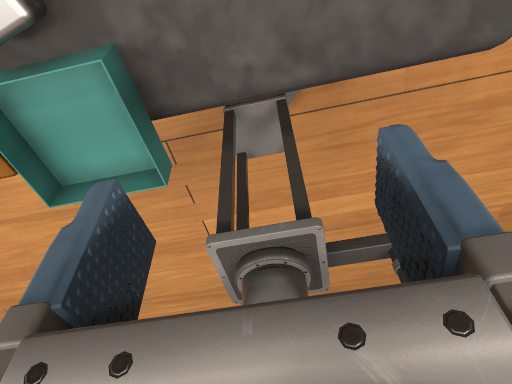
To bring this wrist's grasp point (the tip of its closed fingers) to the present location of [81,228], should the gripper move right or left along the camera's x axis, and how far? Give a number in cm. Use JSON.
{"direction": "left", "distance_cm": 5.4}

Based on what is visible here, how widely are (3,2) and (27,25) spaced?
27mm

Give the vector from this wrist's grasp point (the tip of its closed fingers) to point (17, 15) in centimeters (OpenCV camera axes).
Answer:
(-25.2, -18.7, 22.5)

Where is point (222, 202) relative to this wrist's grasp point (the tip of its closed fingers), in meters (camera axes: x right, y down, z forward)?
(-0.060, 0.019, 0.483)

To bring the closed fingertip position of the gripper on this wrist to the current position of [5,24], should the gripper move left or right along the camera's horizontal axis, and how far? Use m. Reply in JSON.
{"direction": "left", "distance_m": 0.269}

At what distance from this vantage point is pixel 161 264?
2058 millimetres

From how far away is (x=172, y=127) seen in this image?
55.93 inches

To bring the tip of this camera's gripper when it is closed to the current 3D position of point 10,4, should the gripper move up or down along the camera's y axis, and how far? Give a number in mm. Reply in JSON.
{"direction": "up", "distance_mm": 195}

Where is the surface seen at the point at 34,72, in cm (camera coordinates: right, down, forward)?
(-26.5, -14.3, 40.2)

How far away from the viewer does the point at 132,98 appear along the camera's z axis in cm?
44.9

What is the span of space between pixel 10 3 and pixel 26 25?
2.3cm

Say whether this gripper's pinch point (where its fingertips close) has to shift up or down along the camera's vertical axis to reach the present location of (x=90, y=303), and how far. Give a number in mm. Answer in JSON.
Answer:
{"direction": "down", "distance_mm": 32}

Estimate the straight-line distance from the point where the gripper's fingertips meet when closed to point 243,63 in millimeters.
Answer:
362

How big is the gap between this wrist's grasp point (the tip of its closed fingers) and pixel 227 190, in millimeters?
507

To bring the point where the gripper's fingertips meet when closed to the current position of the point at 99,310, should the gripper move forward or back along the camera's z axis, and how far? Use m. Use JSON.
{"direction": "back", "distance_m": 0.030}

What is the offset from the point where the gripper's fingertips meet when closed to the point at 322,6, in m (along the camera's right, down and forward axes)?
(0.082, -0.224, 0.275)

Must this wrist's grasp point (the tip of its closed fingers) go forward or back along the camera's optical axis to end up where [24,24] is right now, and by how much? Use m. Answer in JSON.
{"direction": "forward", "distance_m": 0.234}

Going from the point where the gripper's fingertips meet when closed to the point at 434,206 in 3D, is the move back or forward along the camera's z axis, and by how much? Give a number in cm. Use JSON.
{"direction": "back", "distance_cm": 4.7}

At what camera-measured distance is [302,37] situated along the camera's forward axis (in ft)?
1.409

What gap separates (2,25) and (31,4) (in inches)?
1.51
